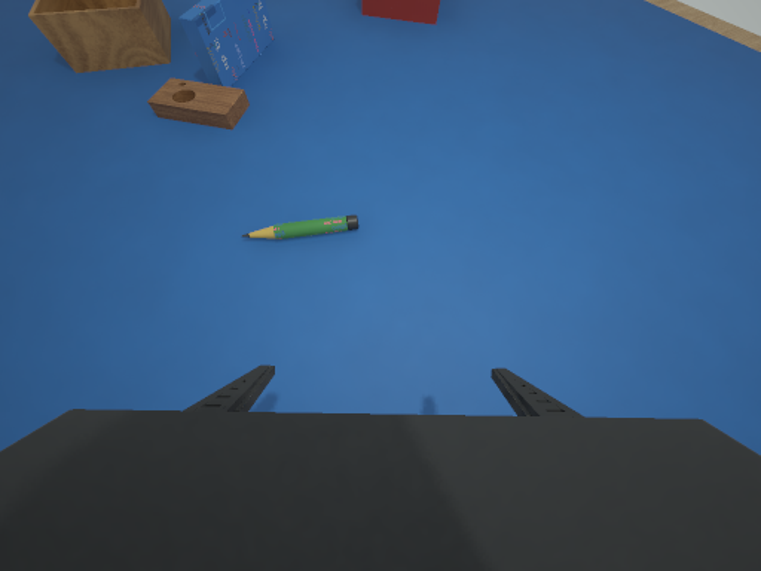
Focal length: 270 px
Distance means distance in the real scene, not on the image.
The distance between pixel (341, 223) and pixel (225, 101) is 21.7 cm.
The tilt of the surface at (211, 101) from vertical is 90 degrees.
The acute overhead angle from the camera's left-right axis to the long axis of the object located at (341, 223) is 11 degrees.
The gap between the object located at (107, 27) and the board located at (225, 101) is 7.7 cm.
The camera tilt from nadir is 26 degrees.
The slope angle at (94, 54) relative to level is 90 degrees.
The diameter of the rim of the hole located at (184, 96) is 2.5 cm.
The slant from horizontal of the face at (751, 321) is 0 degrees.
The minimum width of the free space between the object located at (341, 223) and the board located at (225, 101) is 16.1 cm.
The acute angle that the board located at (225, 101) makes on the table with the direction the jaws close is 10 degrees.
